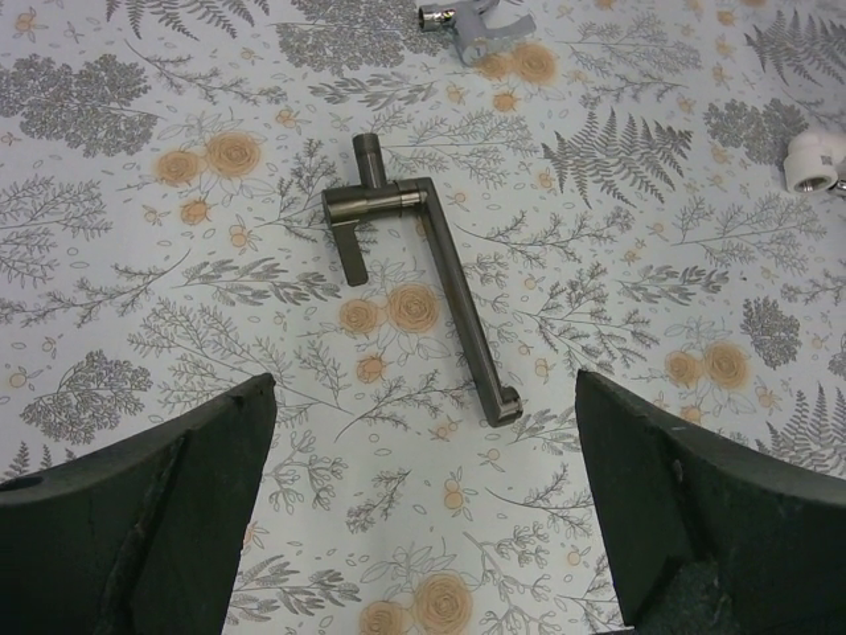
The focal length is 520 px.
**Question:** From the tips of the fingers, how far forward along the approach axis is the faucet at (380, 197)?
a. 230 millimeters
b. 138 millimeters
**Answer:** a.

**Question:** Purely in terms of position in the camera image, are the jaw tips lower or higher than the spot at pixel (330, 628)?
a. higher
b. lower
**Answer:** a.

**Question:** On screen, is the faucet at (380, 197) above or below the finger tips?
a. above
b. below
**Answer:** a.

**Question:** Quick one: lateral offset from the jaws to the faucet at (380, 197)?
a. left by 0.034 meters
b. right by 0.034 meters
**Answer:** a.

